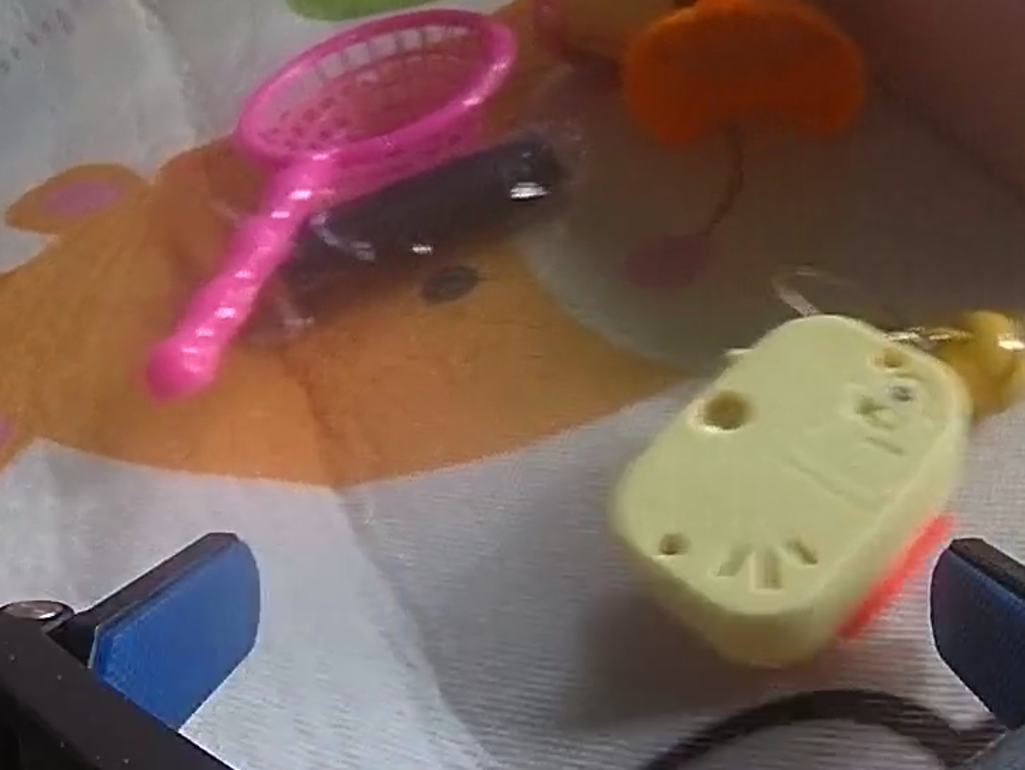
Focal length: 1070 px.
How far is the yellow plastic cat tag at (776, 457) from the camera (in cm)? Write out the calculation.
Real size: about 4.4 cm
Opposite edges: (703, 387), (905, 579)
Size in pixels = sqrt((905 - 703)^2 + (579 - 387)^2) = 279 px
Depth = focal length * real size / size in pixels = 1070 * 4.4 / 279 = 16.9 cm
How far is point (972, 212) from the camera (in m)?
0.229
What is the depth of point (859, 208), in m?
0.240
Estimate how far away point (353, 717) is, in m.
0.166
